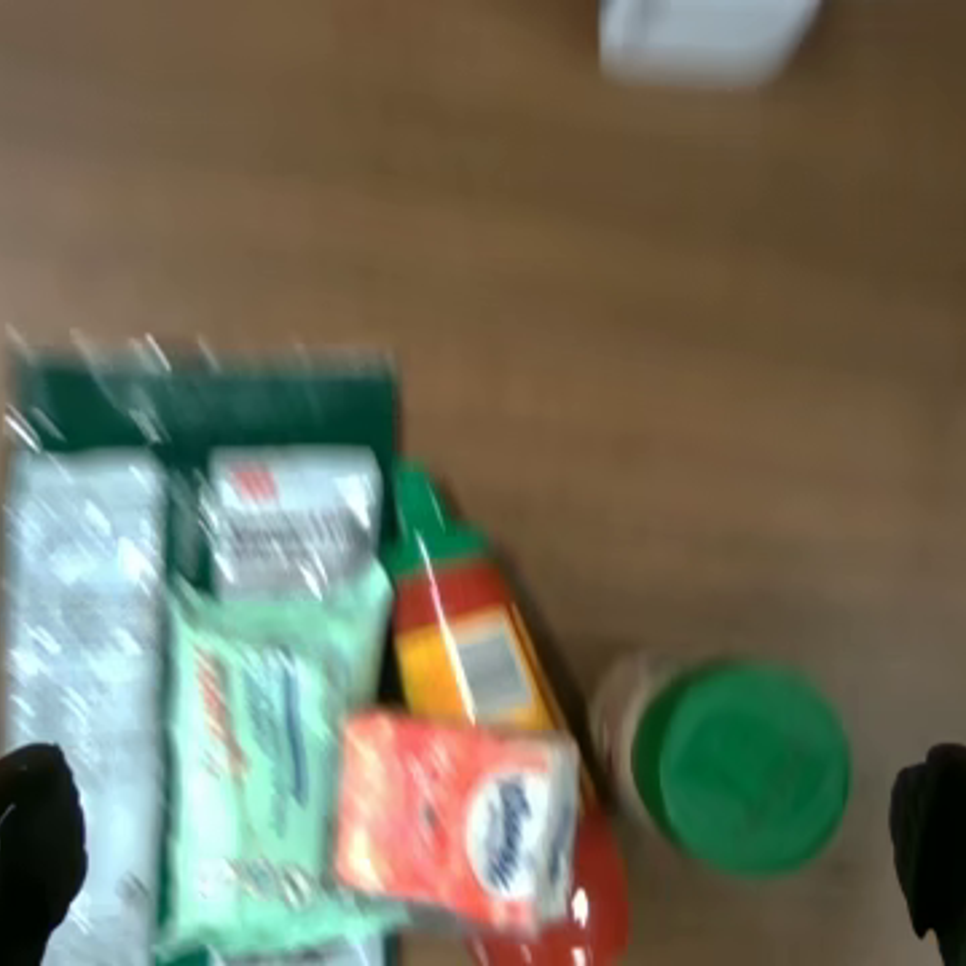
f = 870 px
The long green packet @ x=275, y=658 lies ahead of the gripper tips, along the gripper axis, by 156 millimetres.
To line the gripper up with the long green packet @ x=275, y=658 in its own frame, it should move 73 millimetres left and 101 millimetres down.
